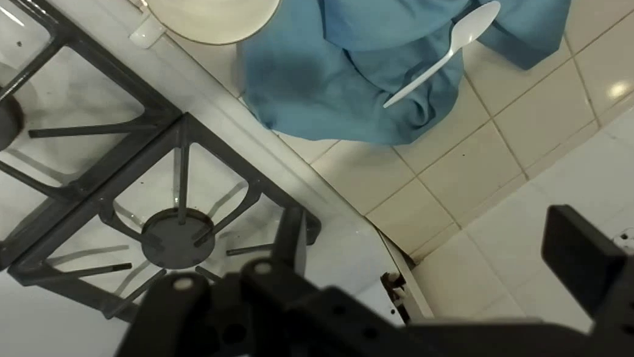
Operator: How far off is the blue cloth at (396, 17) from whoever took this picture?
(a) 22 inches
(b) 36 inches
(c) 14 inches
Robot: c
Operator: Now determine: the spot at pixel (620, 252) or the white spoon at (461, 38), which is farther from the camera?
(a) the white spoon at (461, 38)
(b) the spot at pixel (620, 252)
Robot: a
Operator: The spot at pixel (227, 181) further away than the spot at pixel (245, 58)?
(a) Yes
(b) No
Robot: a
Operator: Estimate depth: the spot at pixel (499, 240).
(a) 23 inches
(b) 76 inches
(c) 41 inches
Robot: a
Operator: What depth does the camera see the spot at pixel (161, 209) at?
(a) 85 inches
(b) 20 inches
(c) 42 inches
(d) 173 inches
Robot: b
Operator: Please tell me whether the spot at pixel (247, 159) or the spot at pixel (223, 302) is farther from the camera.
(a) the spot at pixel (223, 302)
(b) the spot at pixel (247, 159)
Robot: b
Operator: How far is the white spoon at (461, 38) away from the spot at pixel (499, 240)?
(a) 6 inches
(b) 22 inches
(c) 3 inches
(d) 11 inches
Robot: d
